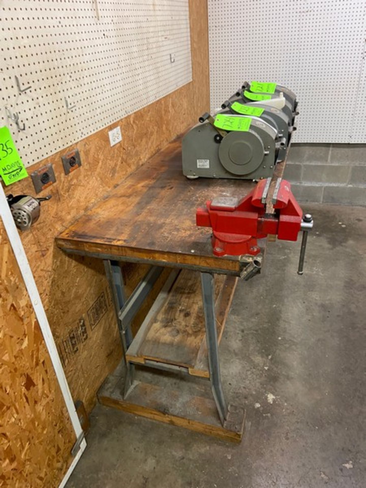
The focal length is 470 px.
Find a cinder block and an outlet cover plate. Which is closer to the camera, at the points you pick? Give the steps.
Cinder block: at (326, 173), depth ≈ 377.2 cm
Outlet cover plate: at (43, 177), depth ≈ 167.1 cm
Comparison: 167.1 < 377.2
Closer: outlet cover plate
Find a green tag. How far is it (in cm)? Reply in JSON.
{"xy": [232, 122], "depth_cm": 206.8}
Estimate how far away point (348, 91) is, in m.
3.394
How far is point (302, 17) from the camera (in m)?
3.240
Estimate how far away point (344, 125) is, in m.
3.518
